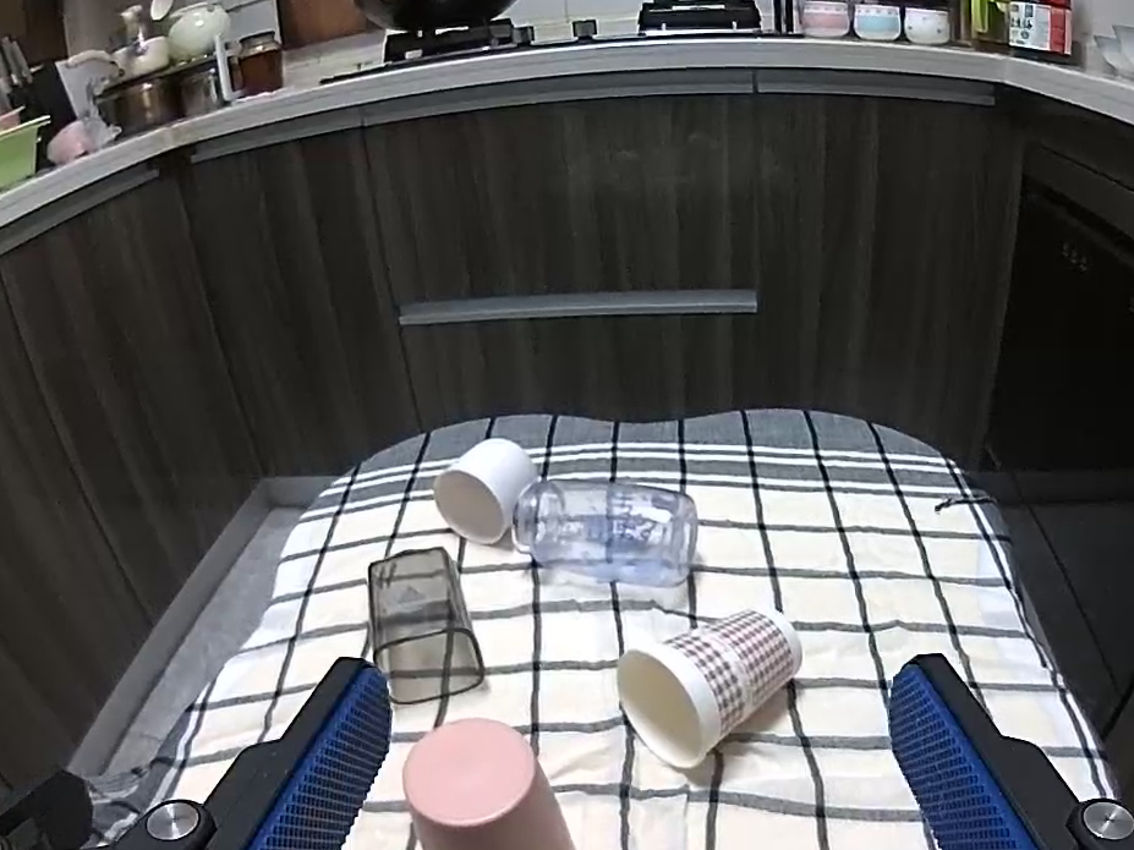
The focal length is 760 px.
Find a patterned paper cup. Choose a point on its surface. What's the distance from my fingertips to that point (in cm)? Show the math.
Where the fingertips would meet: at (645, 673), depth ≈ 12.9 cm
Patterned paper cup: at (706, 683), depth ≈ 38.5 cm
Forward = object depth − fingertip depth = 38.5 − 12.9 = 25.6 cm
Right of the fingertips ≈ 3.4 cm
Down from the fingertips ≈ 7.8 cm
Total distance = √(forward² + right² + down²) = √(25.6² + 3.4² + 7.8²) = 27.0 cm
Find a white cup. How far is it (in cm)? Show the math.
Pixel: (485, 491)
Edge pixels: (462, 536), (502, 439)
Apparent size = √((502 − 462)² + (536 − 439)²) = 105 px
Actual size ≈ 8.4 cm
Distance from the camera = focal length × actual size / apparent size = 760 × 8.4 / 105 = 60.8 cm
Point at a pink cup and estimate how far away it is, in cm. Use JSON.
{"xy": [492, 843], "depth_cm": 27.8}
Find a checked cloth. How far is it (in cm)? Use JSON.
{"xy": [825, 846], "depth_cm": 35.5}
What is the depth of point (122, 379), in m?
0.995
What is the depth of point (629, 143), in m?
1.033
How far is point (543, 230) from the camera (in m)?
1.119
